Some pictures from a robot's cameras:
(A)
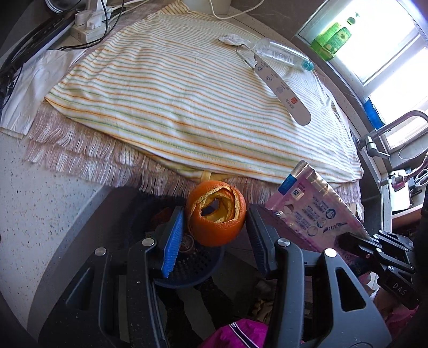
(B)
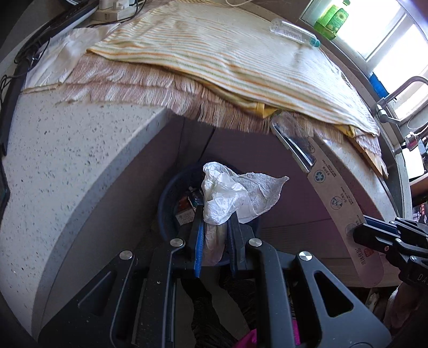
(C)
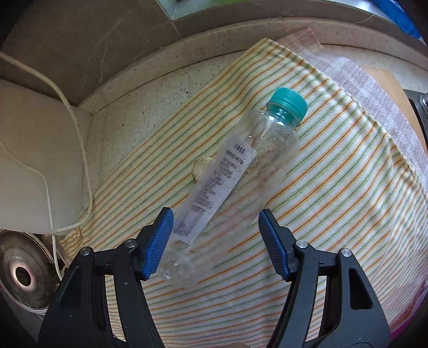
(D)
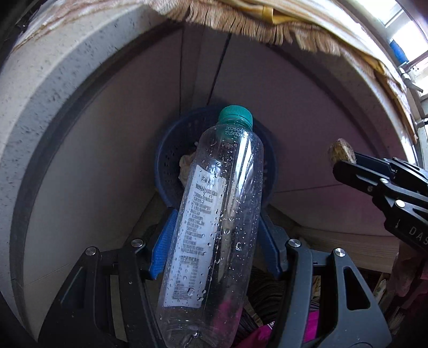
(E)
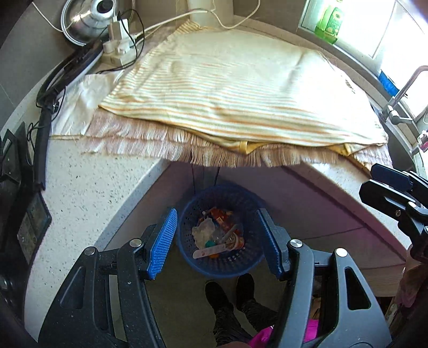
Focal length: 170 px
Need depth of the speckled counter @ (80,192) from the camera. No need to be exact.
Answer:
~7 in.
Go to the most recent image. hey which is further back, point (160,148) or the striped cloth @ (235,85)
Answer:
The striped cloth @ (235,85).
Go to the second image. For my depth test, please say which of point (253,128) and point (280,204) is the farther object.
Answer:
Point (280,204).
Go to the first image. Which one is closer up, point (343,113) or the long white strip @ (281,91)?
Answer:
The long white strip @ (281,91).
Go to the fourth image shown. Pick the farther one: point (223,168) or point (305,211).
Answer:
Point (305,211).
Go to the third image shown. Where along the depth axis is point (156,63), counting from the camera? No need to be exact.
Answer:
~9 in.
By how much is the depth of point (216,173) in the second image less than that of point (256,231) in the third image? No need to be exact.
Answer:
1 in.
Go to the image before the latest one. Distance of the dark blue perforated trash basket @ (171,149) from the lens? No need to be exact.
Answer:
~14 in.
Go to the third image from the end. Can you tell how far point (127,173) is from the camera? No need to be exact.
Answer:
~8 in.
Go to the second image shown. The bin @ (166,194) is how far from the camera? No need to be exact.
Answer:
~15 in.
